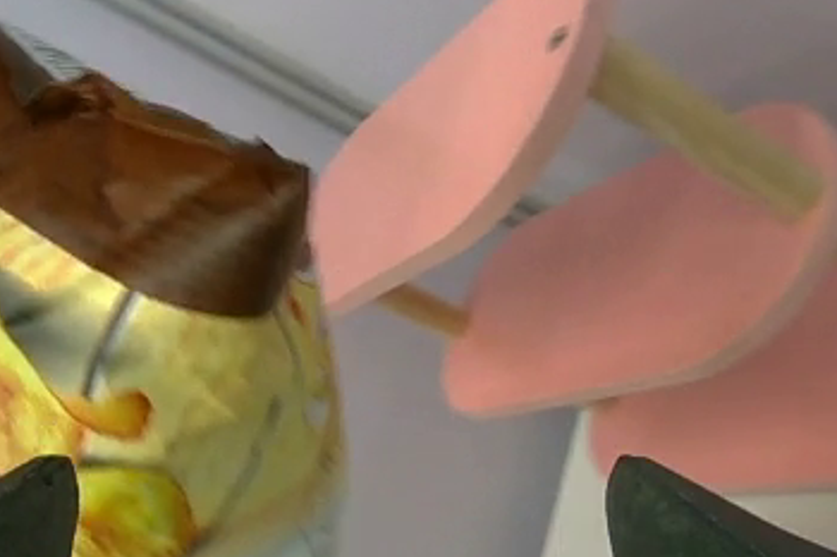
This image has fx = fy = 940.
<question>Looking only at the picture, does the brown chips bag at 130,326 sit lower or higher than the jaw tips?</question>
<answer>higher</answer>
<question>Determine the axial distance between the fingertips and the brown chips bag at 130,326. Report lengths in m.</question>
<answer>0.055 m</answer>
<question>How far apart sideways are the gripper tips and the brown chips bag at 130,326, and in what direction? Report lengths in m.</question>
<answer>0.045 m to the left</answer>
